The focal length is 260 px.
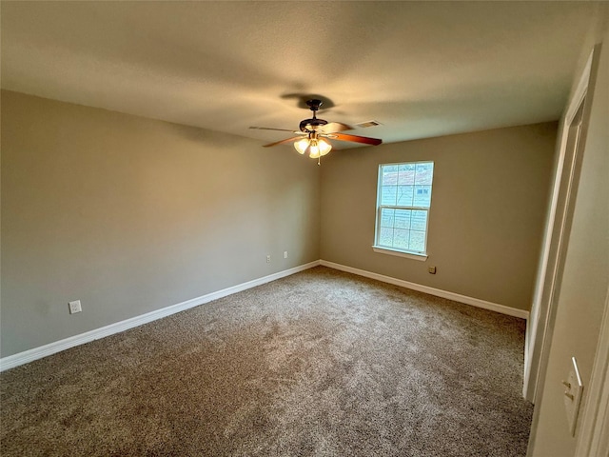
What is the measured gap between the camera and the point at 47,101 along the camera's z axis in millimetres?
2182

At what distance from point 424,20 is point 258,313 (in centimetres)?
302

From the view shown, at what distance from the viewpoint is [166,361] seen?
7.43 ft

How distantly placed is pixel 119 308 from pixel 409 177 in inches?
161

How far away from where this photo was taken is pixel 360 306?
10.9ft

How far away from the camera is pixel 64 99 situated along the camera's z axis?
2217 mm

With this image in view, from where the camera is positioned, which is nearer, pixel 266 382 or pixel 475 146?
pixel 266 382

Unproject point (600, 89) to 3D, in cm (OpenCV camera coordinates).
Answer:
(93, -44, 81)

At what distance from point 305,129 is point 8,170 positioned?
95.6 inches

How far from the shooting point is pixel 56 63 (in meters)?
1.61

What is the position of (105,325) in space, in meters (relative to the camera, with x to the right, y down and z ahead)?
(-2.07, 1.00, 2.65)

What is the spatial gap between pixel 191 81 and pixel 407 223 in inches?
132

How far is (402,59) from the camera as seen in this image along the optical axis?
5.00ft

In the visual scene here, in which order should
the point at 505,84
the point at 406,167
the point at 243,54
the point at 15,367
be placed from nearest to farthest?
1. the point at 243,54
2. the point at 505,84
3. the point at 15,367
4. the point at 406,167

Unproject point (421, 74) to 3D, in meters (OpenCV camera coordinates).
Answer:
(0.78, -1.03, 1.71)

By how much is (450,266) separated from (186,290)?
3.55m

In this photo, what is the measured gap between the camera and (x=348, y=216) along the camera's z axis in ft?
15.0

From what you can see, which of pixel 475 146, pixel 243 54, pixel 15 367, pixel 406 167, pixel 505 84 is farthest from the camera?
pixel 406 167

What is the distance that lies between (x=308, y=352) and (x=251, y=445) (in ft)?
3.09

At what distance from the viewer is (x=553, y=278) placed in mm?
1643

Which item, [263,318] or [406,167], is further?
[406,167]

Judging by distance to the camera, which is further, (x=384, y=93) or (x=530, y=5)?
(x=384, y=93)

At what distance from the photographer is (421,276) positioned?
3.83 meters
